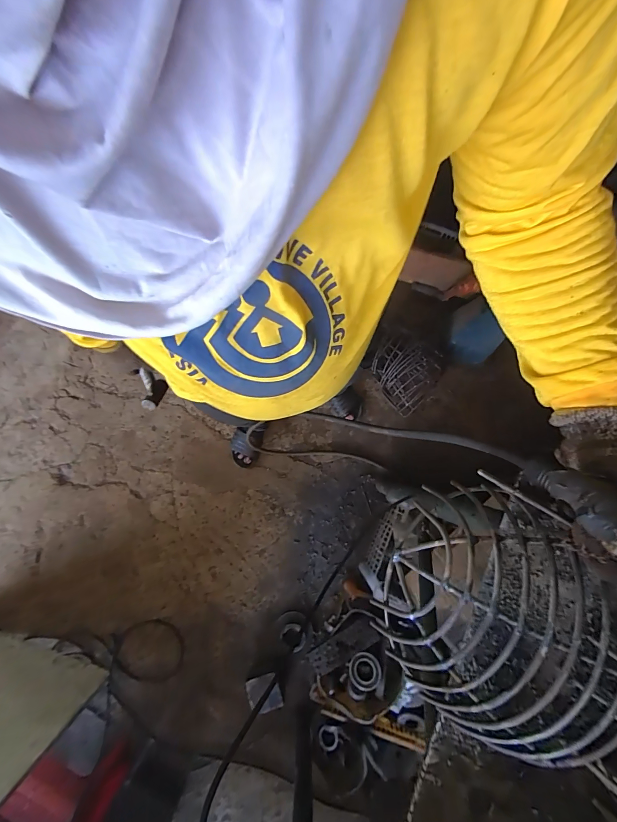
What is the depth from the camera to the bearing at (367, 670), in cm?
98.9
